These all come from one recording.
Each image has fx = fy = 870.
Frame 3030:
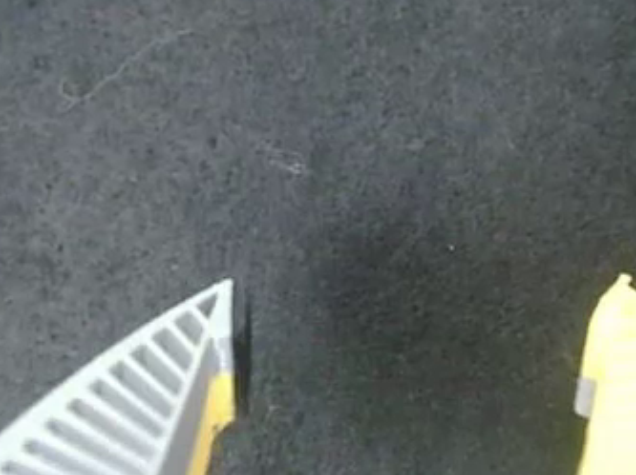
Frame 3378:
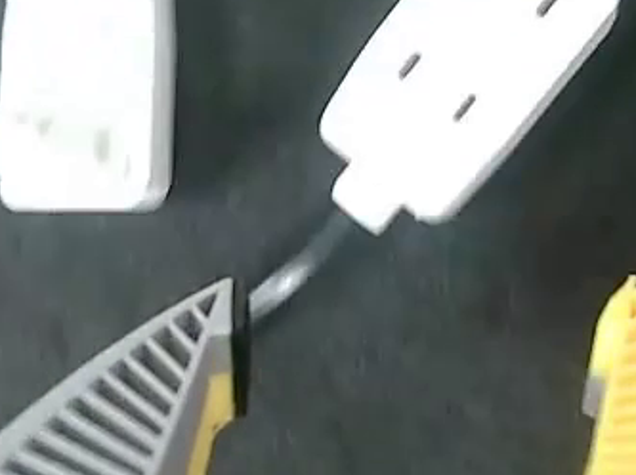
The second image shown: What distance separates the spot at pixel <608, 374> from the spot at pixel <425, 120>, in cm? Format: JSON {"estimate_cm": 5.7}
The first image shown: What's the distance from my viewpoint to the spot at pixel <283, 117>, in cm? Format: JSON {"estimate_cm": 14.2}
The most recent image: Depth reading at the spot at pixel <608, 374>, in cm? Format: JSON {"estimate_cm": 10.7}
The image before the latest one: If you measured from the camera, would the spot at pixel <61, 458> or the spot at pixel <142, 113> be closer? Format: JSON {"estimate": "spot at pixel <61, 458>"}
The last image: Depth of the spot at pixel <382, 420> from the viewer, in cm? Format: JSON {"estimate_cm": 17.1}
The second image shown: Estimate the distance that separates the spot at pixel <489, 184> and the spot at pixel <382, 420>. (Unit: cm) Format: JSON {"estimate_cm": 5.0}
